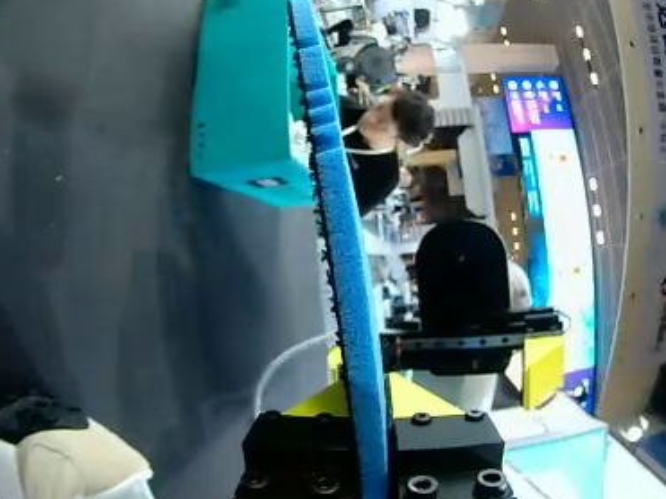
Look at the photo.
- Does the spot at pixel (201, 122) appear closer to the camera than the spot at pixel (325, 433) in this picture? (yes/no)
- no
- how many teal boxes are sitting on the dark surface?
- There is one teal box on the dark surface.
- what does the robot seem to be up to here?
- It looks like a gripper demo at an indoor event, probably handling items around the teal box, though the exact task isn't clear.
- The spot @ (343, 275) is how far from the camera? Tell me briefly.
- It's roughly 75 mm from the lens.
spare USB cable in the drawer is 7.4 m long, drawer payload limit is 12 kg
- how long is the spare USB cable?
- The spare USB cable is 7.4 m long.
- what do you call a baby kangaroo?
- A joey
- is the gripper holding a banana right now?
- No, there's no banana in the gripper.
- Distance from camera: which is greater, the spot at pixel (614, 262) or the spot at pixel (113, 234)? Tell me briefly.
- Farther: the spot at pixel (614, 262)
